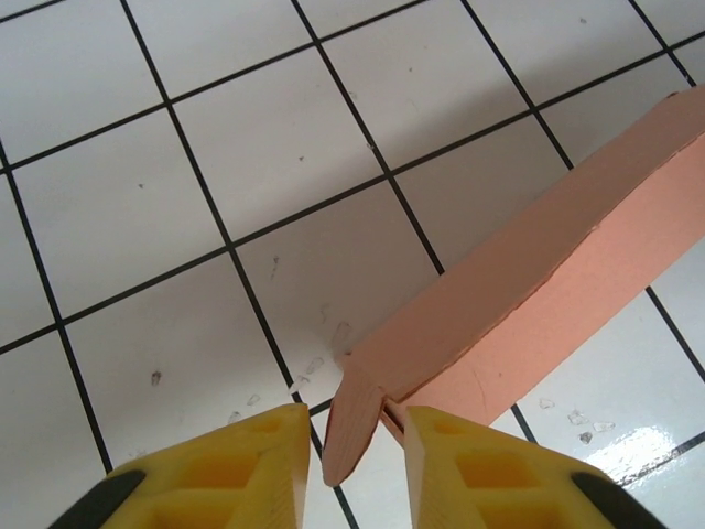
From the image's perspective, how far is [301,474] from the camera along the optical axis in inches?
3.27

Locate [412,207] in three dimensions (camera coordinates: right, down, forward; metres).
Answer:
(0.036, -0.034, 0.250)

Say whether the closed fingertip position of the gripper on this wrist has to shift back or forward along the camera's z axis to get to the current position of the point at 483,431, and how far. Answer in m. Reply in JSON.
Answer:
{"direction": "back", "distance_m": 0.017}

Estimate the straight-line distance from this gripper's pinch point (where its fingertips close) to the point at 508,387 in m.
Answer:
0.056

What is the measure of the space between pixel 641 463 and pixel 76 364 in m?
0.298

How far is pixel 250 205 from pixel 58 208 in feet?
0.361

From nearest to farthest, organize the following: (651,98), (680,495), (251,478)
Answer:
(251,478) < (680,495) < (651,98)

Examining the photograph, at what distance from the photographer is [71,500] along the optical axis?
214 millimetres

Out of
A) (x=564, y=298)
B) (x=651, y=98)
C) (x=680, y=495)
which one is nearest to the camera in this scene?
(x=564, y=298)

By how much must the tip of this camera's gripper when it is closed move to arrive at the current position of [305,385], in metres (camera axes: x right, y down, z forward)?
(-0.025, 0.028, 0.134)

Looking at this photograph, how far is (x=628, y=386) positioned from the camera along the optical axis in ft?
0.750

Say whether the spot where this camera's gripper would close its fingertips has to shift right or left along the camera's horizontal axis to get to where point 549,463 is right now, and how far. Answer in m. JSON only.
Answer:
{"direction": "right", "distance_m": 0.029}

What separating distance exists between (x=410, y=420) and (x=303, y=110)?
0.220 metres

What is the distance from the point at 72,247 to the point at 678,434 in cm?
34.1

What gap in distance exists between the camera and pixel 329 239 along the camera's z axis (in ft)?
0.805

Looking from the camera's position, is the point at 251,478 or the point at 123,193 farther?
the point at 123,193

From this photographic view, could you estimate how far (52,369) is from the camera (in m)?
0.228

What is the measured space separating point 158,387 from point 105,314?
0.050 metres

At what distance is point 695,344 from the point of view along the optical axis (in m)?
0.234

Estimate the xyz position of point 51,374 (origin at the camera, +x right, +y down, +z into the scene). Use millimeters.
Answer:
(-158, 57, 228)

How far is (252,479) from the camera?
0.062 m

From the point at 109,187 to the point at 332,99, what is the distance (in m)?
0.141

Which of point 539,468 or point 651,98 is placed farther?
point 651,98

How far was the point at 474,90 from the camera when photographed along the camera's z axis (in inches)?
10.51

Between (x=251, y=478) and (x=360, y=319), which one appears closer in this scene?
(x=251, y=478)

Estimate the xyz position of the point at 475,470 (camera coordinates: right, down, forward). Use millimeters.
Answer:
(21, 34, 72)

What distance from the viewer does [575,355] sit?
0.233 meters
